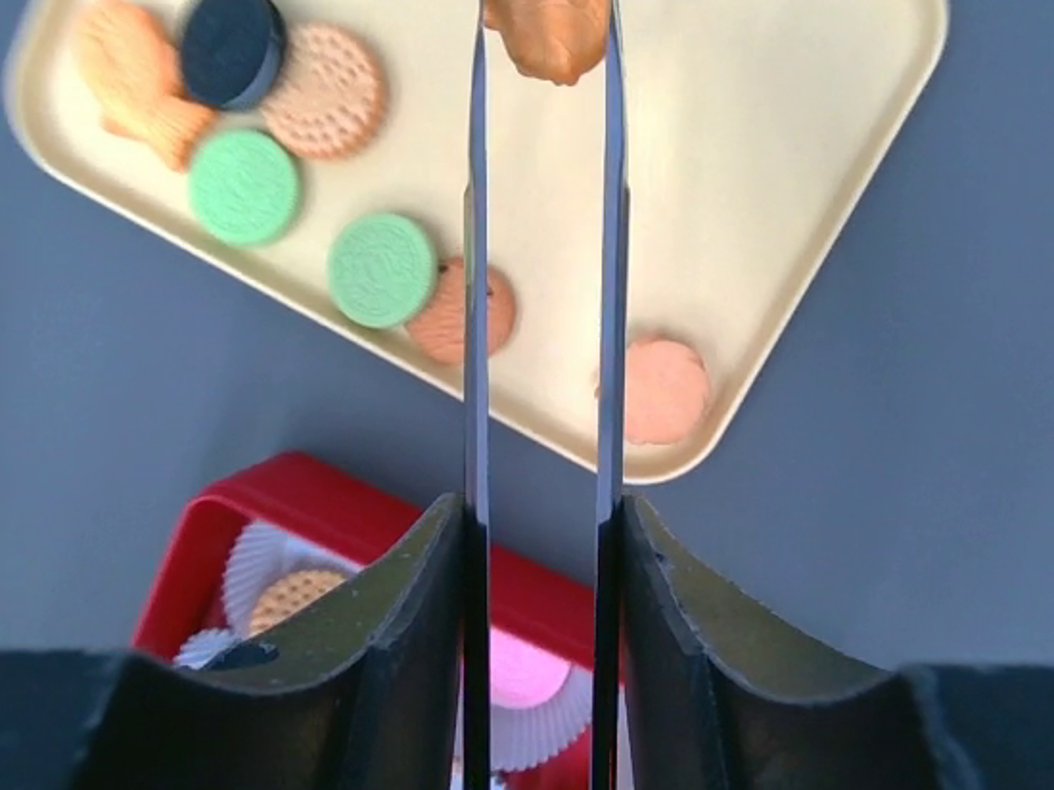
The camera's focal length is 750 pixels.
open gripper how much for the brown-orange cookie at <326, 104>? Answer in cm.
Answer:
About 4.0 cm.
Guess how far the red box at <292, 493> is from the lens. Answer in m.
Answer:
About 0.273 m.
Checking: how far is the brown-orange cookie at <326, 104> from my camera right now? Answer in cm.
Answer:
About 28.1 cm.
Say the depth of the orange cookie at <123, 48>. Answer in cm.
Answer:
About 27.8 cm.
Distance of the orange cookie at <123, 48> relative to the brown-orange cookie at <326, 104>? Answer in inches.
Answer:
About 3.1 in.
